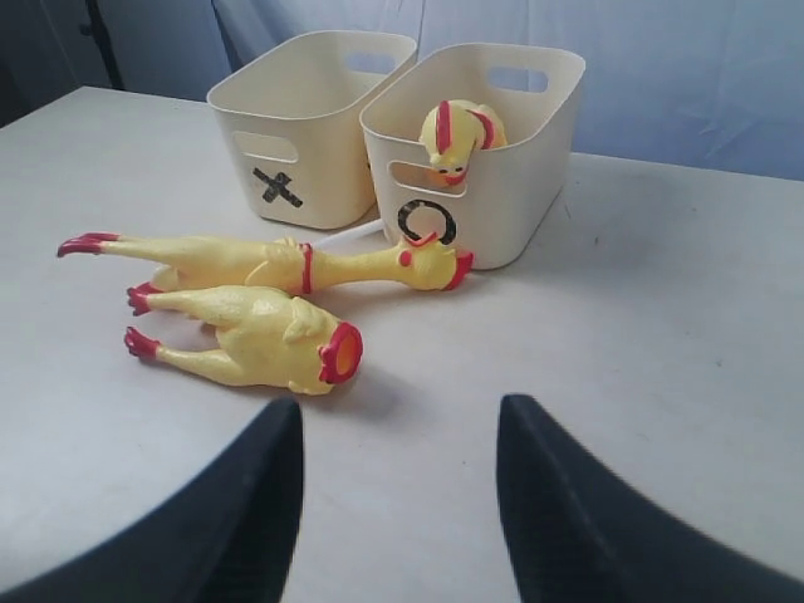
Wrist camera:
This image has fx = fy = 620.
1. Would moving the gripper 200 millimetres in its pointing direction leave it still before the headless yellow chicken at 278,339?
Yes.
2. Estimate the left/right move needed to align the gripper with the headless yellow chicken at 278,339. [millimetres]
91 left
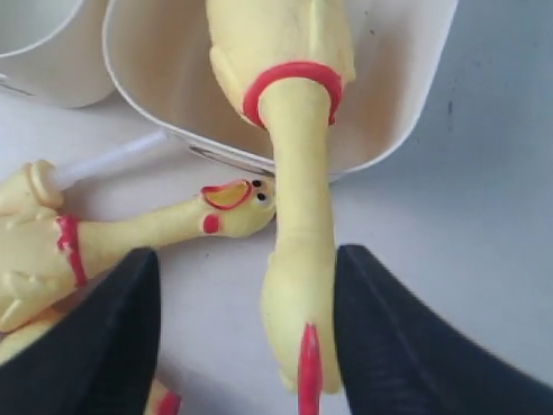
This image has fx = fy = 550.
3. Would moving the gripper 500 millimetres in its pointing direction leave it still before the long yellow rubber chicken at 283,52?
No.
4. Estimate the left/right move needed to align the gripper with the long yellow rubber chicken at 283,52. [millimetres]
21 right
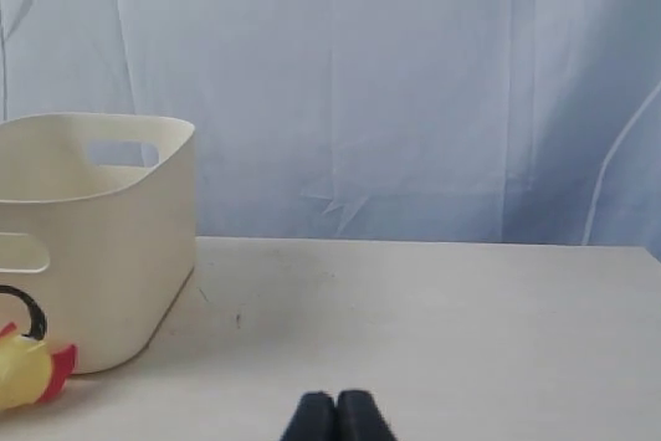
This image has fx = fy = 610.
5. Would moving the gripper 200 millimetres in its pointing direction leave it still before the long yellow rubber chicken?
Yes.
6. Estimate the left/right move needed to align the gripper with the long yellow rubber chicken. [millimetres]
216 left
